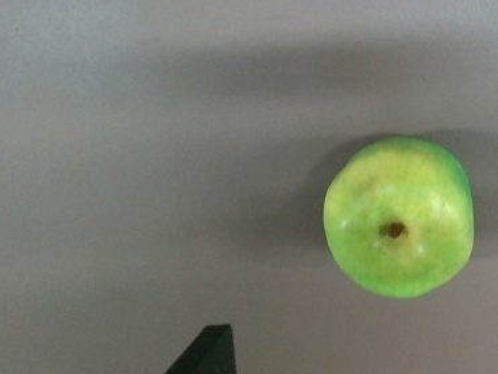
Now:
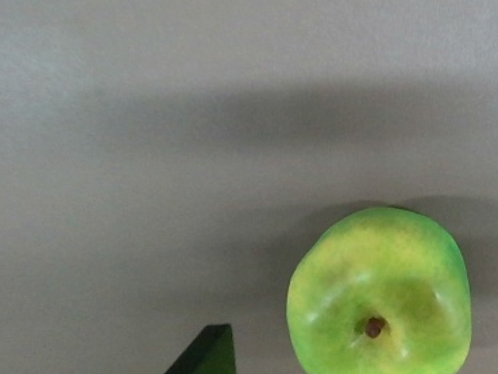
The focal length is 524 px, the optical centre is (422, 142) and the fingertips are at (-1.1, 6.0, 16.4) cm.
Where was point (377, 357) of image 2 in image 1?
[397, 253]
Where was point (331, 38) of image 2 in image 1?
out of view
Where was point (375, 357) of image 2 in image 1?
[396, 253]
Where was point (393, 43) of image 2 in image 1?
out of view
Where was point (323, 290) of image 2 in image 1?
[353, 200]
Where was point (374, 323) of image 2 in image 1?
[395, 227]
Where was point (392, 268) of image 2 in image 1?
[409, 182]
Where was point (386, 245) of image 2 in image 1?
[405, 163]
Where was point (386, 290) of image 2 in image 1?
[405, 200]
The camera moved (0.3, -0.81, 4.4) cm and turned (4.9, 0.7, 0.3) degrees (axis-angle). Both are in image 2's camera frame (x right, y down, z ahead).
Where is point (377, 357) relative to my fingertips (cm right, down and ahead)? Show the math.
In image 1: (397, 253)
Lens distortion: small
Without the rotation = (397, 253) rotated by (-4.9, -0.7, -0.3) degrees = (391, 301)
Parallax in y = 301 − 357 = -56 px
Pixels from centre = 301 − 142 = 159 px
Depth = (focal length × move down − pixels from centre × move ahead) ÷ parallax = (524 × (-0.81) − 159 × 4.4) ÷ (-56) = (-424.44 − 699.6) ÷ (-56) = -1124.04 ÷ (-56) = 20.1 cm
Right of the camera = (x − centre x) × depth ÷ focal length = (377 − 422) × 20.1 ÷ 524 = -1.7 cm
Down from the camera = (y − centre y) × depth ÷ focal length = (357 − 142) × 20.1 ÷ 524 = 8.2 cm
From the fingertips = (right, down, depth) − fingertips = (-1.7, 8.2, 20.1) − (-1.1, 6.0, 16.4) = (-0.6, 2.2, 3.7) cm
Between the fingers? no
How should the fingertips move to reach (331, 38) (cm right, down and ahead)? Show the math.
In image 1: out of view, so can't triangulate
Estimated depth ≈ 24.9 cm
Right of the camera = (x − centre x) × depth ÷ focal length = (331 − 422) × 24.9 ÷ 524 = -4.3 cm
Down from the camera = (y − centre y) × depth ÷ focal length = (38 − 142) × 24.9 ÷ 524 = -4.9 cm
From the fingertips = (right, down, depth) − fingertips = (-4.3, -4.9, 24.9) − (-1.1, 6.0, 16.4) = (-3.2, -10.9, 8.5) cm
Between the fingers? no
